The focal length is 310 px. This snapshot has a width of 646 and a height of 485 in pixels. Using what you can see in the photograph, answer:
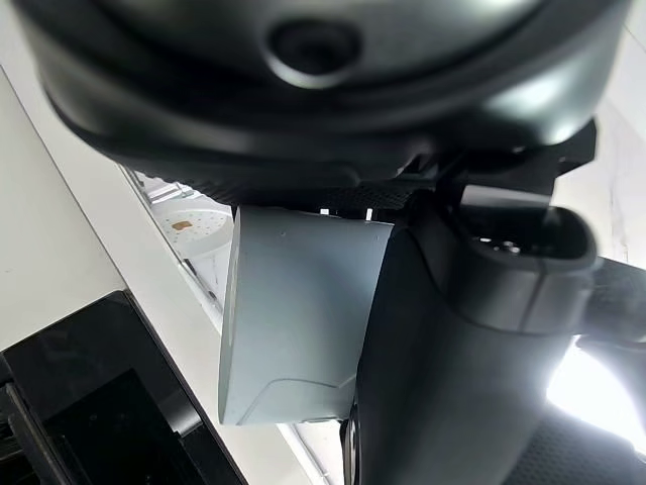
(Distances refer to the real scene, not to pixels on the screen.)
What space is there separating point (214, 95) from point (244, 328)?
6.3cm

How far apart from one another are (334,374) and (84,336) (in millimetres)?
256

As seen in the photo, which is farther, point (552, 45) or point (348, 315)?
point (348, 315)

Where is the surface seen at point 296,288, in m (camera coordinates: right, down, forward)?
(-0.013, 0.010, 0.092)

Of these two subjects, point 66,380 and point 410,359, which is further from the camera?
point 66,380

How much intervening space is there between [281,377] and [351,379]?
2.1 centimetres

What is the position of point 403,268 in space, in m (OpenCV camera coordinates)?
(0.015, 0.003, 0.068)

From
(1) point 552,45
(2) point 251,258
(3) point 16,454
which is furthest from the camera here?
(3) point 16,454

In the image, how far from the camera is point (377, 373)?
0.257ft

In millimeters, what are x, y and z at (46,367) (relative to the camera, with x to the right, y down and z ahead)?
(-227, 87, 236)

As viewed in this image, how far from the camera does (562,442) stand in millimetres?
78

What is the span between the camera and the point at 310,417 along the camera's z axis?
9.4cm

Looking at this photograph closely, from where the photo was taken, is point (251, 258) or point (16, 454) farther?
point (16, 454)

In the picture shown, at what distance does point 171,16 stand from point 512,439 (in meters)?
0.093

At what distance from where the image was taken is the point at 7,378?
22.8 cm

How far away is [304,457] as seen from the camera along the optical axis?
24.6cm

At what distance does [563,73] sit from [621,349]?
0.307ft

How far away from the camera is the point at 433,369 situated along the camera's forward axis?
0.200 ft

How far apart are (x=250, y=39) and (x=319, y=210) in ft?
0.181

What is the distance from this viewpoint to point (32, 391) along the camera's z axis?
9.08 inches

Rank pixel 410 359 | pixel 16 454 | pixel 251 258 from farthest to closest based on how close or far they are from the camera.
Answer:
pixel 16 454 > pixel 251 258 > pixel 410 359

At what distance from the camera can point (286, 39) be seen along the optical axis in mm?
42

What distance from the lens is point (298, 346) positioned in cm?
9.2
